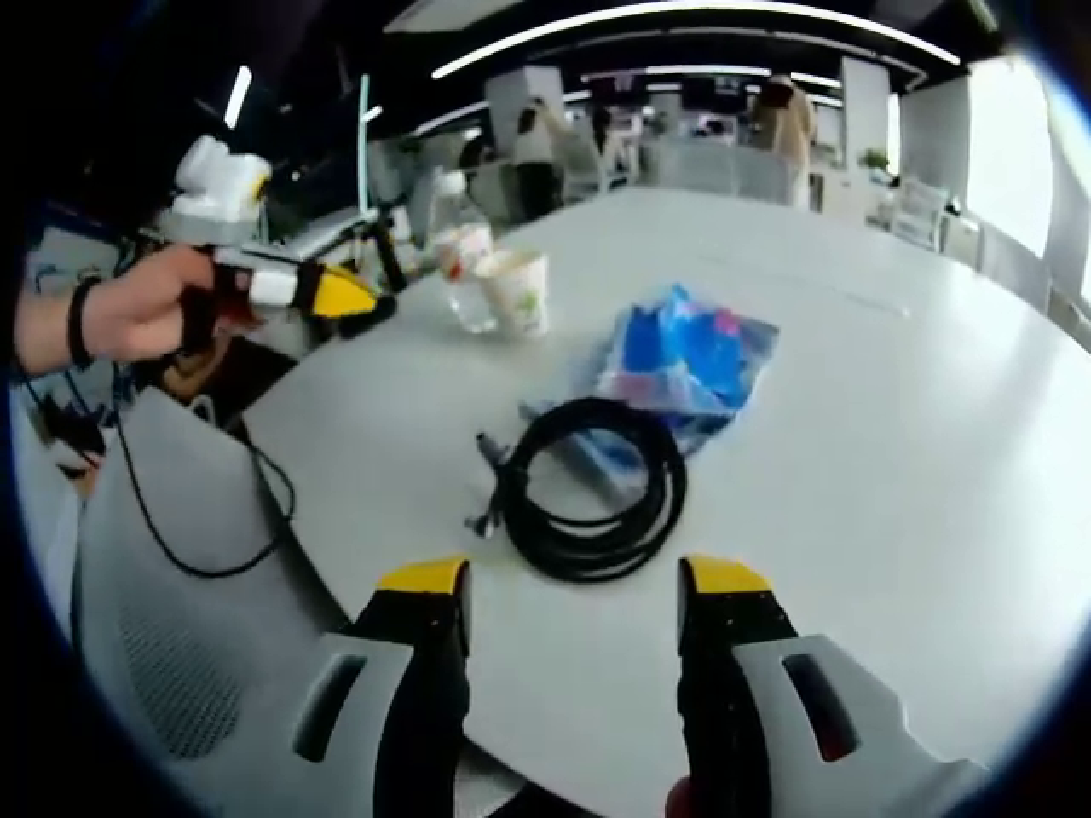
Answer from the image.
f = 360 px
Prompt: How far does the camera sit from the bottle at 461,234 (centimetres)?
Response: 31.6

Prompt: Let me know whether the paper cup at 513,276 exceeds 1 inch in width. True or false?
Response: True

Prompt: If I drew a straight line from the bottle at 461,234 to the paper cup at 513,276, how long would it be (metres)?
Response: 0.077

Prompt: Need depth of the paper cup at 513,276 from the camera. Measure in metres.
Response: 0.307

